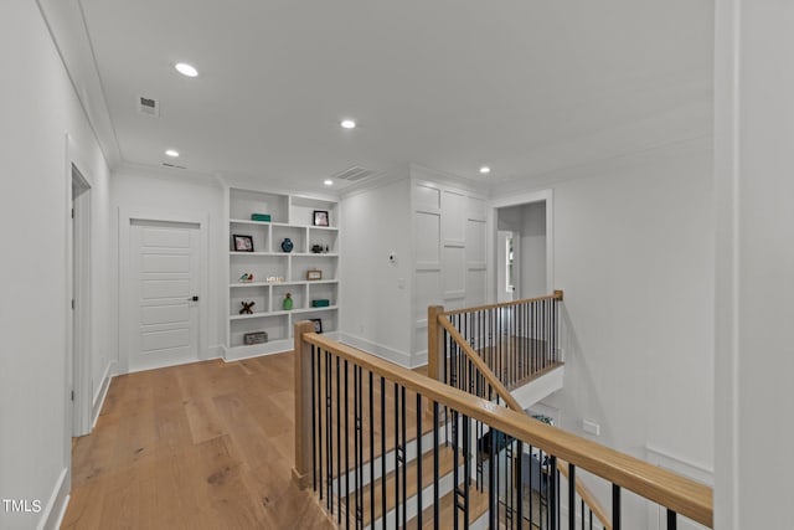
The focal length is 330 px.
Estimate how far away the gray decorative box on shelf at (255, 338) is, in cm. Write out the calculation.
Endpoints: (243, 339), (268, 336)
Actual size ≈ 38.1 cm
Size in the image = √((268 - 243)² + (339 - 336)²) = 25 px
Depth = focal length · actual size / size in the image = 330 · 38.1 / 25 = 502.9 cm
